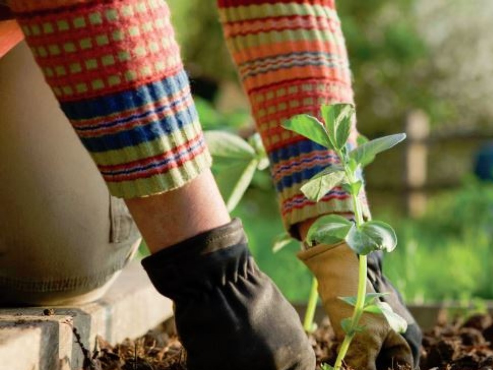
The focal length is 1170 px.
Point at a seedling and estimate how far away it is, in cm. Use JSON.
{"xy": [340, 224], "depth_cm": 90.5}
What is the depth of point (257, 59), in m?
1.05
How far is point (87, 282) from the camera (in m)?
1.07
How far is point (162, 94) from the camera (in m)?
0.86
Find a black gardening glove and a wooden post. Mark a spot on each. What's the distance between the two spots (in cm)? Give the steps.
Black gardening glove: at (231, 311), depth ≈ 86.9 cm
Wooden post: at (416, 162), depth ≈ 442.9 cm
Difference across the image ≈ 45.4 cm
Depth difference = 442.9 - 86.9 = 356.0 cm
Total distance = √(difference across the image² + depth difference²) = √(45.4² + 356.0²) = 358.9 cm
